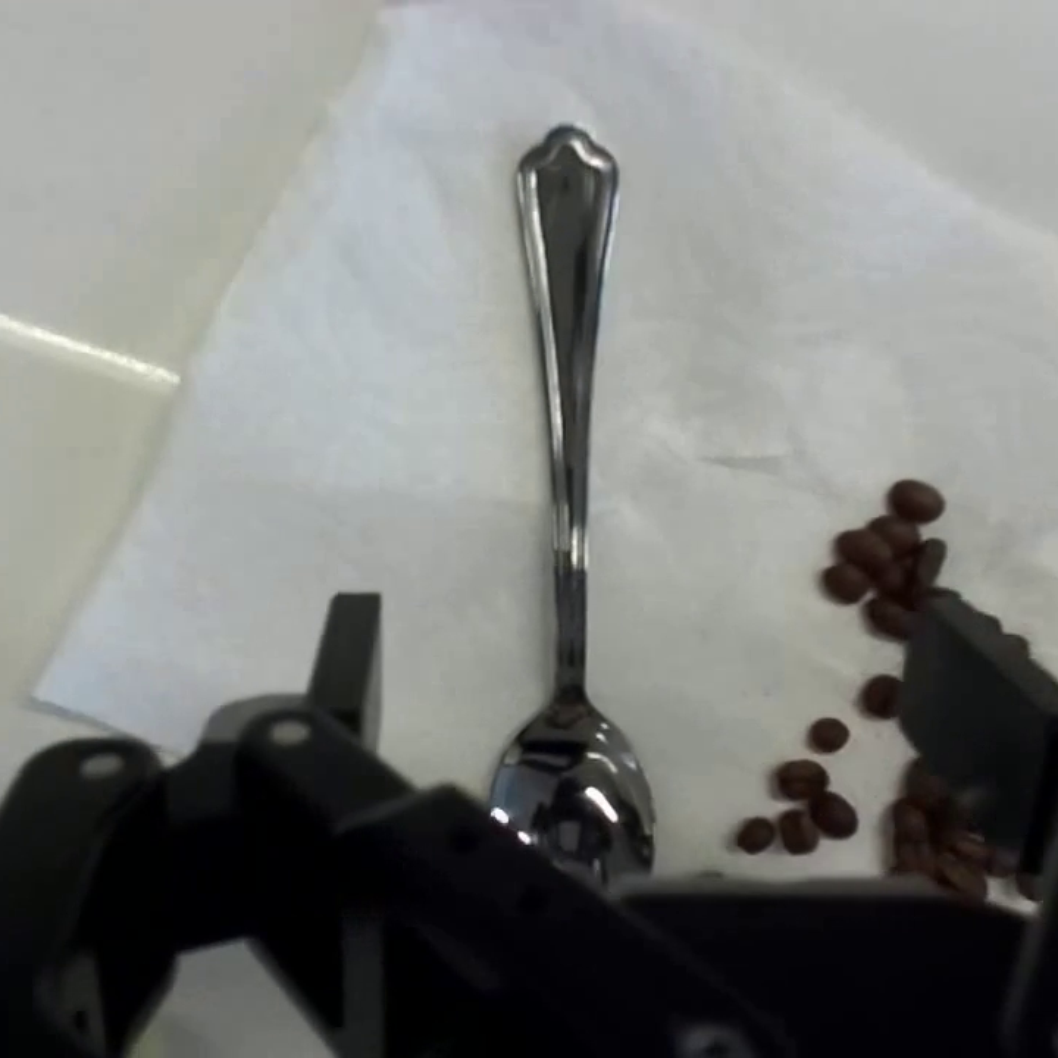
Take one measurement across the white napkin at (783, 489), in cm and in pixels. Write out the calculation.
True size ~ 15.2 cm
Opposite edges: (660, 845), (900, 153)
Apparent size = sqrt((900 - 660)**2 + (845 - 153)**2) = 732 px
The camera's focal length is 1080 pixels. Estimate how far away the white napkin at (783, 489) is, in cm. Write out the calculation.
Depth = focal length * true size / apparent size = 1080 * 15.2 / 732 = 22.4 cm
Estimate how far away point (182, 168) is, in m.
0.22
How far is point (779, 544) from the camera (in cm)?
22.5
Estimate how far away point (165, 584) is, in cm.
23.4
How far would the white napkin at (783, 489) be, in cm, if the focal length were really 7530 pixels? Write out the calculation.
Depth = focal length * true size / apparent size = 7530 * 15.2 / 732 = 156.4 cm
